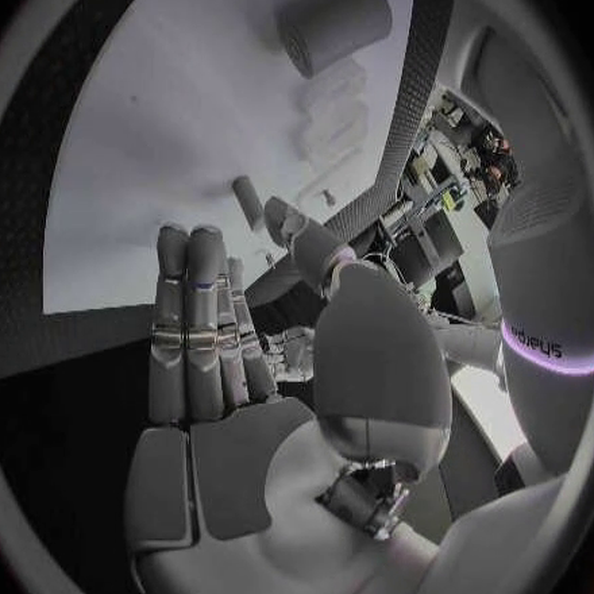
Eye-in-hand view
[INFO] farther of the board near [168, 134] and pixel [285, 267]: Pixel [285, 267].
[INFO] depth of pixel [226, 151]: 11.2 centimeters.
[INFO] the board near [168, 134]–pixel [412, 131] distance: 36.5 centimeters.
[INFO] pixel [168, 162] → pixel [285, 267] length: 45.3 centimeters.
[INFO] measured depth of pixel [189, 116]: 7.3 centimeters.
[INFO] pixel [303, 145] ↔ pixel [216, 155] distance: 8.7 centimeters.
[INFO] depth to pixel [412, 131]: 23.7 centimeters.
